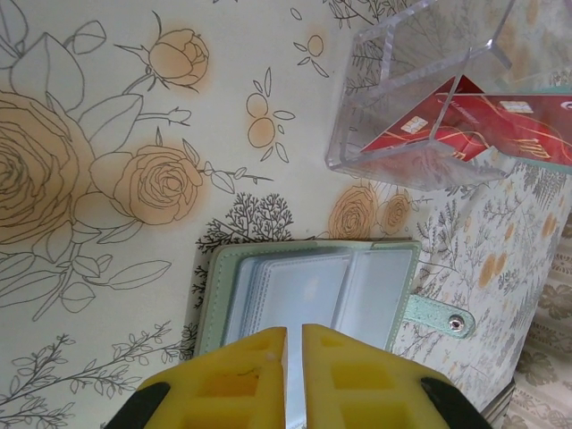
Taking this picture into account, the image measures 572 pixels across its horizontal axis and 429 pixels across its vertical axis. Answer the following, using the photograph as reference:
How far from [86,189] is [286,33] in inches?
3.47

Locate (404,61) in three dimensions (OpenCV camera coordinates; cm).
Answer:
(5.9, -7.9, 17.8)

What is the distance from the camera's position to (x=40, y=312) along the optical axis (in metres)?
0.099

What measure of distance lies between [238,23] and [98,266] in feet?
0.296

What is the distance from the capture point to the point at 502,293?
1.440 ft

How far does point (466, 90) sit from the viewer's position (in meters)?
0.134

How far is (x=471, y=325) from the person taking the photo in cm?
23.5

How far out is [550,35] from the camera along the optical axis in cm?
30.7

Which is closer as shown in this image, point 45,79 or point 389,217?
point 45,79

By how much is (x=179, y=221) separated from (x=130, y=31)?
0.059m

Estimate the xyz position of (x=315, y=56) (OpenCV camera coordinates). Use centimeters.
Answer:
(1.1, -6.4, 14.0)

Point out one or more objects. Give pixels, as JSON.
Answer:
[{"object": "clear plastic box", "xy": [429, 98]}]

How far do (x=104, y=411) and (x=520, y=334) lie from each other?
676 mm

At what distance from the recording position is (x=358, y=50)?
15.5cm

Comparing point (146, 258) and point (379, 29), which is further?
point (379, 29)

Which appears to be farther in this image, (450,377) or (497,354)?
(497,354)

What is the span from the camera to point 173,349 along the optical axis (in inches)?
5.21

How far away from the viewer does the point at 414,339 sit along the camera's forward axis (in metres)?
0.286
